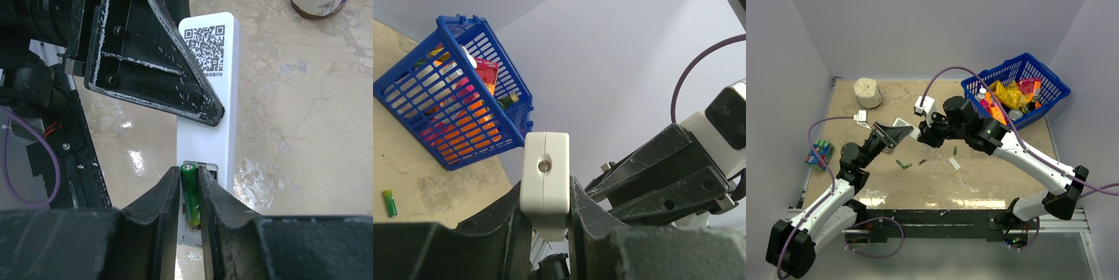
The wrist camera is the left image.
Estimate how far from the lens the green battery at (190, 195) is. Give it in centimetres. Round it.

approx. 14 cm

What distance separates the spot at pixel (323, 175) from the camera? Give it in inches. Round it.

approx. 17 in

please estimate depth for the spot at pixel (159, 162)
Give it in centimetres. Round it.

approx. 44 cm

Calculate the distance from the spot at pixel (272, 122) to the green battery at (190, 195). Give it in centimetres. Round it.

approx. 35 cm

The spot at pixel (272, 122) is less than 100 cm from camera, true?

yes

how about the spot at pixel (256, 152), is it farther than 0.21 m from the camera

yes

